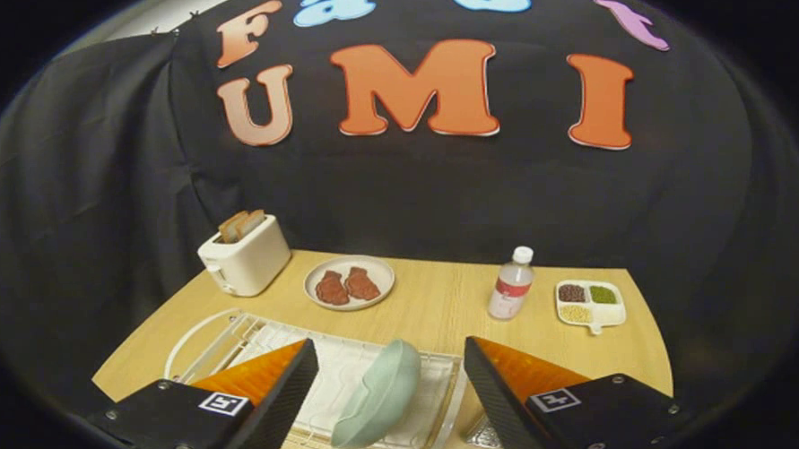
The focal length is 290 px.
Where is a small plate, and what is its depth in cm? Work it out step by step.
Location: (379, 272)
Endpoints: (304, 283), (394, 283)
Span in pixels = 394 - 304 = 90 px
True span ≈ 19.0 cm
Distance = focal length × true span / span in pixels = 290 × 19.0 / 90 = 61.2 cm
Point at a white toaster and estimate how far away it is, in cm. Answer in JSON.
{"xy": [244, 263], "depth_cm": 54.1}
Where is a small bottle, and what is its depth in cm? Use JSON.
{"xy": [515, 277], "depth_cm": 42.0}
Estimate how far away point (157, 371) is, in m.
0.380
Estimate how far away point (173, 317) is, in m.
0.517
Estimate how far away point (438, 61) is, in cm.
46.1
